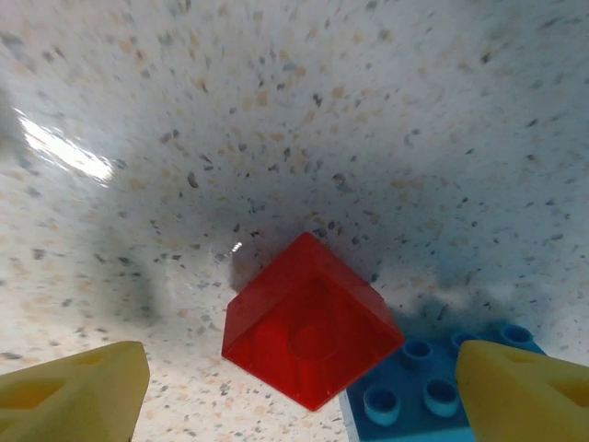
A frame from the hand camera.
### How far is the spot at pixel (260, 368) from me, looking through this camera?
Relative to the camera, the spot at pixel (260, 368) sits at a depth of 0.087 meters.

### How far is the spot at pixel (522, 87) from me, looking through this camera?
Relative to the camera, the spot at pixel (522, 87) sits at a depth of 0.087 meters.

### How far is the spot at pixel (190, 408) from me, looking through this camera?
Relative to the camera, the spot at pixel (190, 408) sits at a depth of 0.121 meters.

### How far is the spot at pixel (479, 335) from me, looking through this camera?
Relative to the camera, the spot at pixel (479, 335) sits at a depth of 0.119 meters.

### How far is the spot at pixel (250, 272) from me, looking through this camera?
Relative to the camera, the spot at pixel (250, 272) sits at a depth of 0.101 meters.

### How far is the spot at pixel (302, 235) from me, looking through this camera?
Relative to the camera, the spot at pixel (302, 235) sits at a depth of 0.093 meters.

